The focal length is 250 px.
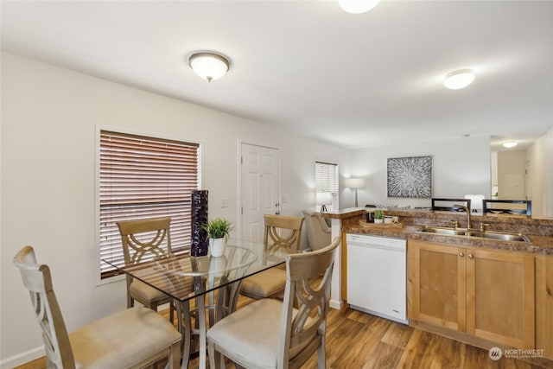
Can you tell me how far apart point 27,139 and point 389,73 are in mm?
3041

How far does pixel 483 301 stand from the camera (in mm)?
1979

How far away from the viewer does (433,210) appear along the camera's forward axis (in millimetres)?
3162

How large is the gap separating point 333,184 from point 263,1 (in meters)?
4.89

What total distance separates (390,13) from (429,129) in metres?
3.57

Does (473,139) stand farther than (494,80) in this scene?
Yes

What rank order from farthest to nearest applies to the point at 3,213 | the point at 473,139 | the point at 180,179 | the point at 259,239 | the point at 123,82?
the point at 473,139
the point at 259,239
the point at 180,179
the point at 123,82
the point at 3,213

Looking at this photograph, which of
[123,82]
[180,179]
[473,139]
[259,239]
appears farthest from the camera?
[473,139]

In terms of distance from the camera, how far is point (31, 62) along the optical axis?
1.93m

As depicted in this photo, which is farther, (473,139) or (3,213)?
(473,139)

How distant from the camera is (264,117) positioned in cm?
364

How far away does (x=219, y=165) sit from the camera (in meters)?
3.26

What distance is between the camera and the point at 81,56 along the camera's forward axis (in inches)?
75.0

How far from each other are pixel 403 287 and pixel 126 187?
9.28ft

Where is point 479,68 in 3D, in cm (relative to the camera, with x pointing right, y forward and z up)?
(177, 214, 101)

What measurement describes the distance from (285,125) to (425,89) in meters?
2.06

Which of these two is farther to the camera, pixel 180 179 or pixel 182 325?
pixel 180 179

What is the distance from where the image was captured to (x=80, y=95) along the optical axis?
7.10 ft

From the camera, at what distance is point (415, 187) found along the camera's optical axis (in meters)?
5.65

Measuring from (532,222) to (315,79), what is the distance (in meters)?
2.34

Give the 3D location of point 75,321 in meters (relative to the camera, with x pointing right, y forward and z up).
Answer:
(-1.73, 2.13, -1.18)

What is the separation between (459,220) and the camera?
2537mm

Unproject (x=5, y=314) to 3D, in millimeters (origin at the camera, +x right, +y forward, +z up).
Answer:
(-1991, 1813, -959)
